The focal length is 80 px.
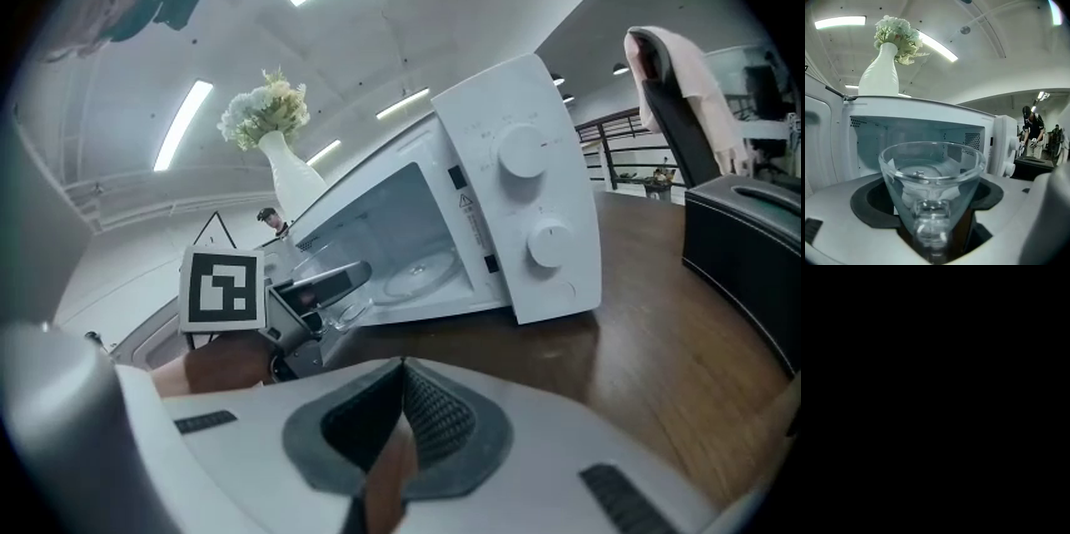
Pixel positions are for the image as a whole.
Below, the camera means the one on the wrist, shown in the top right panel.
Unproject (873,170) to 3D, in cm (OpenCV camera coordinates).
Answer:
(-20.7, 12.5, 19.3)

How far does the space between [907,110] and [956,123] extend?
0.311ft

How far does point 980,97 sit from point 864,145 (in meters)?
3.07

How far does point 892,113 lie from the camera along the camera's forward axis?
108 mm

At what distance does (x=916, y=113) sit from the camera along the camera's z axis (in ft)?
0.40

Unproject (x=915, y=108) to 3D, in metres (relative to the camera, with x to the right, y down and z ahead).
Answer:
(-0.035, -0.039, 0.120)

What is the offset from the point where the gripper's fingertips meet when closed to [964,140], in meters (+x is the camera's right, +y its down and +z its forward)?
(0.091, -0.029, 0.141)

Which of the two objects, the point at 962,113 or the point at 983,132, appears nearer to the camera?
the point at 962,113

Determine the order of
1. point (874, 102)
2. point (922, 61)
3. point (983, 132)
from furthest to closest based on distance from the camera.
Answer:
point (922, 61), point (983, 132), point (874, 102)

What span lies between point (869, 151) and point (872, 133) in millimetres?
60

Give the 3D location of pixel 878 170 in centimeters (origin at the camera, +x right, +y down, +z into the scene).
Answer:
(-20.5, 13.5, 21.4)

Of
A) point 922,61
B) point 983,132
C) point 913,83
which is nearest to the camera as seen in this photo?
point 983,132

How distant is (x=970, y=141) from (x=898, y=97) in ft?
0.70

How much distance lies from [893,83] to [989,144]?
295 mm

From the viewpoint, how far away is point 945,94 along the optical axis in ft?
11.72

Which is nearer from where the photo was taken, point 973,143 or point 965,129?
point 973,143

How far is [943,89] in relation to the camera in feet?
11.72

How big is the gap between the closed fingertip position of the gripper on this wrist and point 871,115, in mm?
131

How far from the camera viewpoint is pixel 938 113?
0.441ft

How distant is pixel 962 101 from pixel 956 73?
53.39 inches

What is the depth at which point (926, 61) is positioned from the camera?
2414 millimetres

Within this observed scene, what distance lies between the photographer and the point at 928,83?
3929 millimetres

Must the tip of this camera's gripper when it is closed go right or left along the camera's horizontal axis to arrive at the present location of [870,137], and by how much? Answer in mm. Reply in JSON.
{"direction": "left", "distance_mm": 193}

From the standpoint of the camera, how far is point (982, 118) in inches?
6.89

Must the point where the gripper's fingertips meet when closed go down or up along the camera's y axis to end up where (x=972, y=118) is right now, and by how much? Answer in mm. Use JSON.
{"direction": "up", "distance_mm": 83}

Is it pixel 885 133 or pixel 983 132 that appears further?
pixel 885 133

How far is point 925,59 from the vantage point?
2344 millimetres
